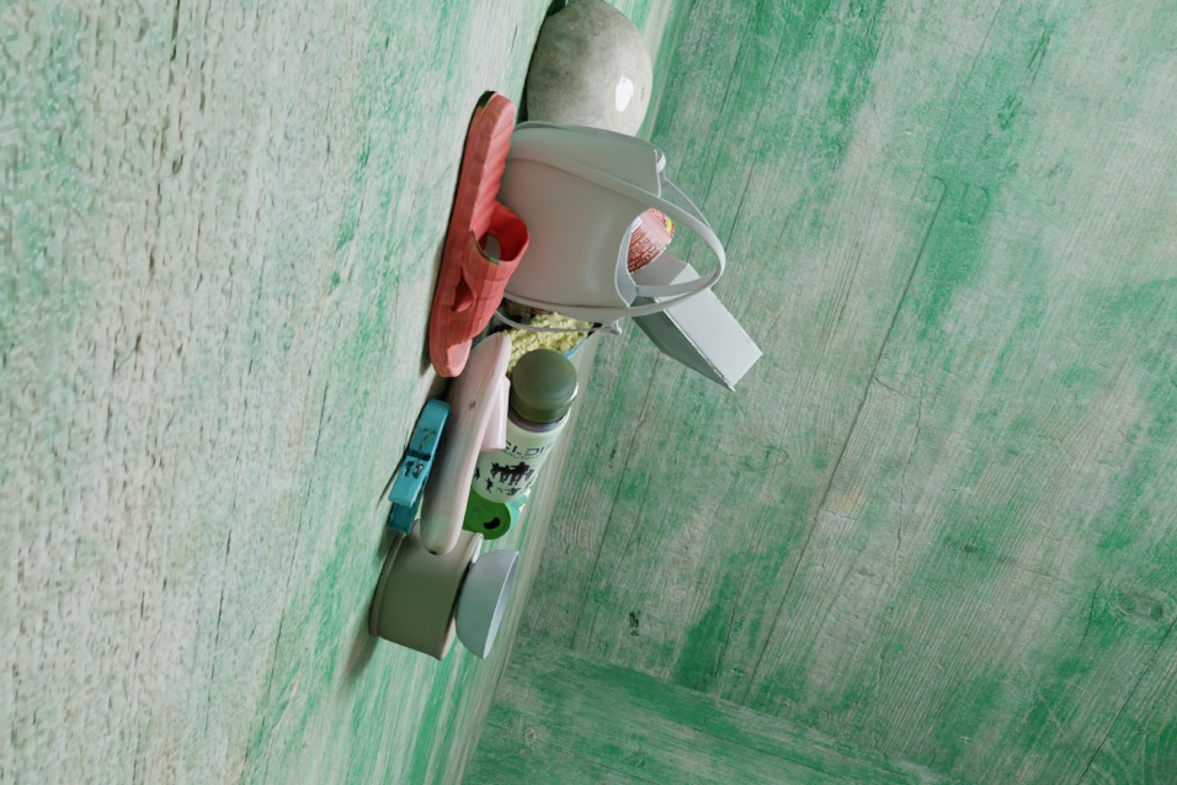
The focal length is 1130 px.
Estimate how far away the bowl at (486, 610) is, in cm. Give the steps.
Opposite edges: (513, 549), (479, 658)
True size across the view ≈ 10.9 cm
Size in the image = √((513 − 479)² + (658 − 549)²) = 114 px
Depth = focal length × true size / size in the image = 1130 × 10.9 / 114 = 108.0 cm
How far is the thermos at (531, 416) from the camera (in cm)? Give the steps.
Opposite edges: (555, 351), (497, 503)
True size across the view ≈ 16.9 cm
Size in the image = √((555 − 497)² + (503 − 351)²) = 163 px
Depth = focal length × true size / size in the image = 1130 × 16.9 / 163 = 117.2 cm
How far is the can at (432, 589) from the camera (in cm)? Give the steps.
Opposite edges: (472, 533), (434, 658)
True size across the view ≈ 12.9 cm
Size in the image = √((472 − 434)² + (658 − 533)²) = 131 px
Depth = focal length × true size / size in the image = 1130 × 12.9 / 131 = 111.3 cm
